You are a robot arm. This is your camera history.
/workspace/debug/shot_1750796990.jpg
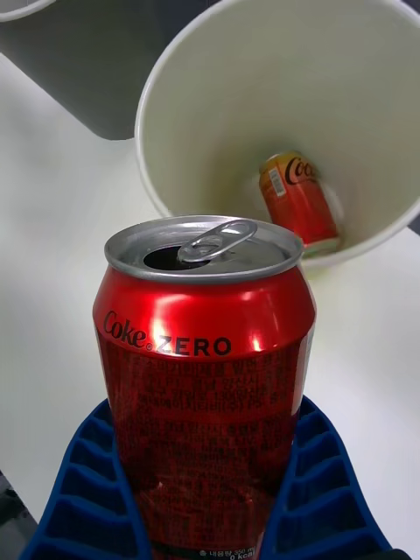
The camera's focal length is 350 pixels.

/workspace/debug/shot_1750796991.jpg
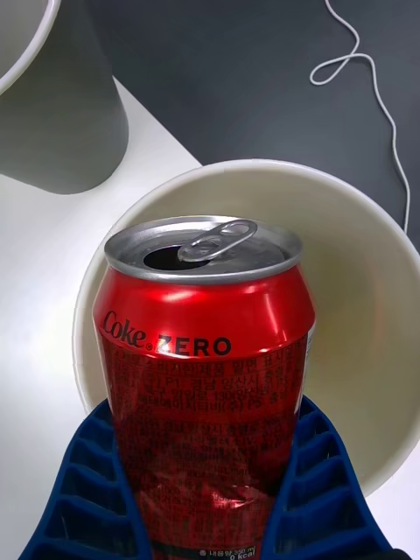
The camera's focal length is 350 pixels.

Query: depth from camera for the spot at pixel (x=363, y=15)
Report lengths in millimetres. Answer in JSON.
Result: {"answer_mm": 453}
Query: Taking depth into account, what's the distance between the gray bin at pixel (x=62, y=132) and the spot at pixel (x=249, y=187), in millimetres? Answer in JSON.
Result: {"answer_mm": 179}
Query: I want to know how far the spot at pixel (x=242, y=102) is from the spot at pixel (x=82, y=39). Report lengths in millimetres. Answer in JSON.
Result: {"answer_mm": 254}
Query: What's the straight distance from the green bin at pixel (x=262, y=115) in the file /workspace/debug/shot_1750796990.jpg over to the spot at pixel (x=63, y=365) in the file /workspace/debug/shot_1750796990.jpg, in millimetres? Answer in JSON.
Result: {"answer_mm": 401}
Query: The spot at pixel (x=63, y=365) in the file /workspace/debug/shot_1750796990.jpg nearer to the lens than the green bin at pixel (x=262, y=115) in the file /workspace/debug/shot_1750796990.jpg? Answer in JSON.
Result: {"answer": false}
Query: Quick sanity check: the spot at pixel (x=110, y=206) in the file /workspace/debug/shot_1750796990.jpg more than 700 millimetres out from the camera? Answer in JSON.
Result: {"answer": false}
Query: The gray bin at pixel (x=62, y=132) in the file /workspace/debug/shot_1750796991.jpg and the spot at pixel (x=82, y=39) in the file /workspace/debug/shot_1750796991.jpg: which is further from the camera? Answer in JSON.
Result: {"answer": "gray bin at pixel (x=62, y=132) in the file /workspace/debug/shot_1750796991.jpg"}
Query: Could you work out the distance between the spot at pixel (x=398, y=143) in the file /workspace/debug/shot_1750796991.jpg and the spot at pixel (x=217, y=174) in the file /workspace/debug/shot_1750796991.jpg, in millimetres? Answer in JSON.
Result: {"answer_mm": 364}
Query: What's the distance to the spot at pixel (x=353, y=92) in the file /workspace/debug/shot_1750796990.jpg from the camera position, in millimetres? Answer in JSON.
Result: {"answer_mm": 288}
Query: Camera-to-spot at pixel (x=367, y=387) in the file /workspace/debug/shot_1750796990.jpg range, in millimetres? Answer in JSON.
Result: {"answer_mm": 394}
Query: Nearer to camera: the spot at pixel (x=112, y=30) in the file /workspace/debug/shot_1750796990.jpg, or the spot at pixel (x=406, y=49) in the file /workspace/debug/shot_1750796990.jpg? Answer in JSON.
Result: {"answer": "spot at pixel (x=406, y=49) in the file /workspace/debug/shot_1750796990.jpg"}
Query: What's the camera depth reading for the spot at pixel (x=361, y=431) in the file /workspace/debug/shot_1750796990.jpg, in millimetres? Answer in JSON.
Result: {"answer_mm": 388}
